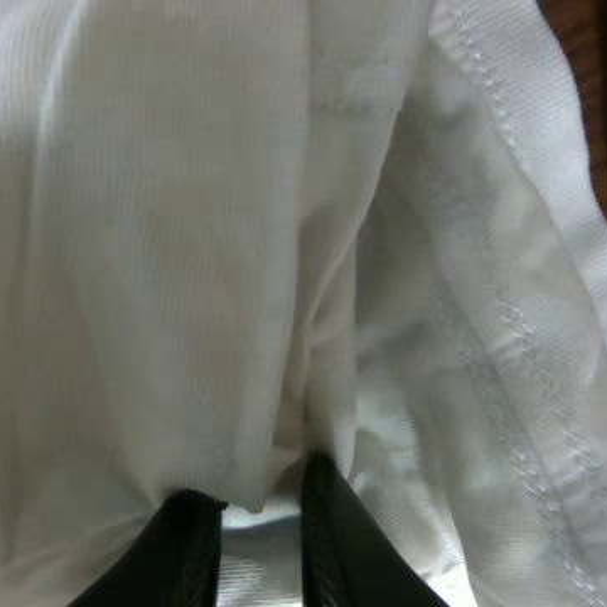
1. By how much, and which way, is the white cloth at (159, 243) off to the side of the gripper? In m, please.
0.014m to the left
